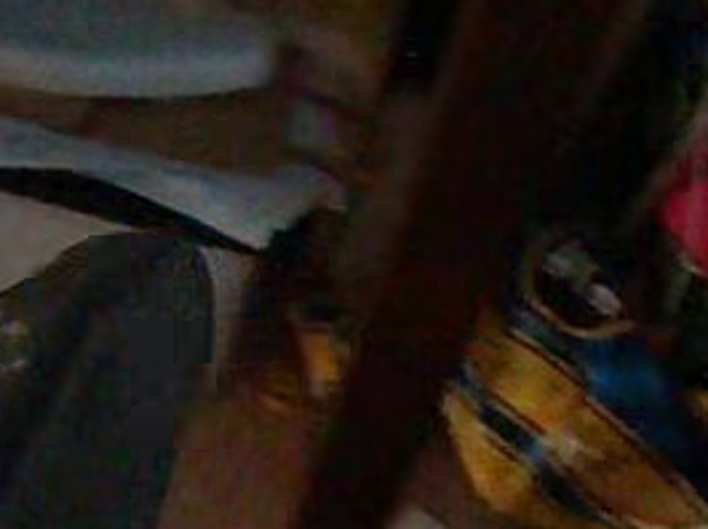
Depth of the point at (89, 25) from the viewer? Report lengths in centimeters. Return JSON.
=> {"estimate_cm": 86.8}
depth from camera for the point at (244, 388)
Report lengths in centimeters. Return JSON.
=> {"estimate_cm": 104.9}
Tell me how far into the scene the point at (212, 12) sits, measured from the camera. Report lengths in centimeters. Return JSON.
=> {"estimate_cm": 90.8}
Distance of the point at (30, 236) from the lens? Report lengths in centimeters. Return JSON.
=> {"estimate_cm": 89.1}
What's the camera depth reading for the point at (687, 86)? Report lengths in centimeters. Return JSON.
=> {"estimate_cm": 97.1}
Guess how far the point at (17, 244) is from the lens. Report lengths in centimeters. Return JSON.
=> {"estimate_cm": 90.4}
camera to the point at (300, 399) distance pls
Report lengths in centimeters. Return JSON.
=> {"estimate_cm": 101.9}
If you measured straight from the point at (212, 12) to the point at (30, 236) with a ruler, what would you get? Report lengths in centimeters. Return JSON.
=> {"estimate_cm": 23.2}
